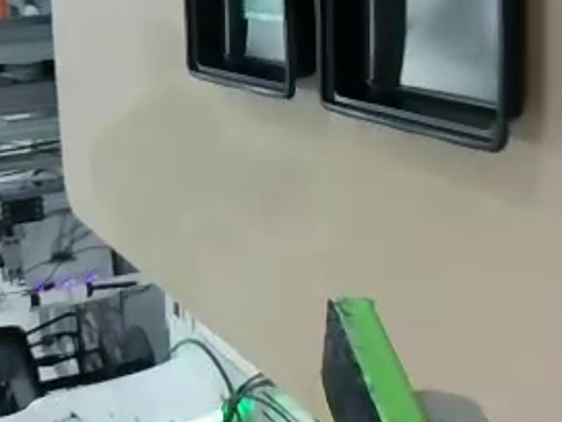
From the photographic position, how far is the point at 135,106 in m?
0.749

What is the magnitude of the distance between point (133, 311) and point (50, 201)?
78.7 centimetres

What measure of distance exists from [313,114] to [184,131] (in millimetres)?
198

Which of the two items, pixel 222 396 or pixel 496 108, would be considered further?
pixel 222 396

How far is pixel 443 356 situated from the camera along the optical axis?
1.399 feet

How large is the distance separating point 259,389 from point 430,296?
20.58 inches

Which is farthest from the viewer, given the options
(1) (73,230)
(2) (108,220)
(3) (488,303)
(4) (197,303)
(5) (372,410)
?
(1) (73,230)

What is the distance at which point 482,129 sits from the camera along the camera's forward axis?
33.7 cm

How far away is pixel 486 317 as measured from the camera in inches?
15.43

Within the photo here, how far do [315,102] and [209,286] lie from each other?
0.246 m

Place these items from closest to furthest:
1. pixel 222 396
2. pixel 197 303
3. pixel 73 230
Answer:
pixel 197 303
pixel 222 396
pixel 73 230

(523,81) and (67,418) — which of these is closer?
(523,81)

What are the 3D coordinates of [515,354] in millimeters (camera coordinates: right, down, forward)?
(125, 76, 377)

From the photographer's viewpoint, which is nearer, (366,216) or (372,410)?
(372,410)

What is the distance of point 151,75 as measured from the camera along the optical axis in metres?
0.696

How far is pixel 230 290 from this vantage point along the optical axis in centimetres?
63.8

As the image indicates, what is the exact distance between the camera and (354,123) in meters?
0.459

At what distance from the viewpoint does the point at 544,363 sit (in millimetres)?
361

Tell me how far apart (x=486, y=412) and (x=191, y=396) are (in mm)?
632

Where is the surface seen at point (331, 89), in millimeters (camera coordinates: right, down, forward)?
(30, -69, 425)

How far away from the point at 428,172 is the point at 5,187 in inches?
96.25

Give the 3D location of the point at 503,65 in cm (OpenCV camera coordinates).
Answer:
(10.0, -6.2, 31.7)

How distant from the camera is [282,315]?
0.572 meters
